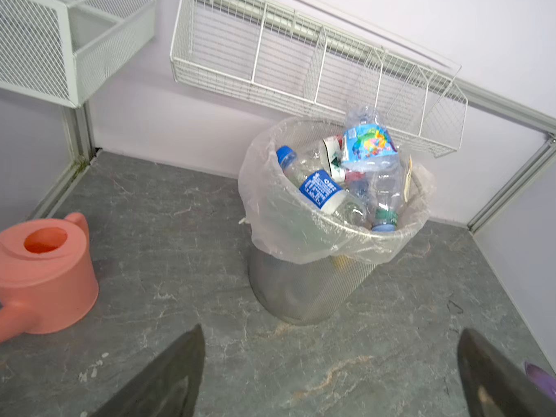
Nearer to camera: the point at (92, 86), or the point at (294, 84)?
Answer:
It's the point at (92, 86).
Nearer to camera: the point at (152, 320), or the point at (209, 136)?
Answer:
It's the point at (152, 320).
Nearer to camera: the point at (15, 383), or the point at (112, 106)?
Answer:
It's the point at (15, 383).
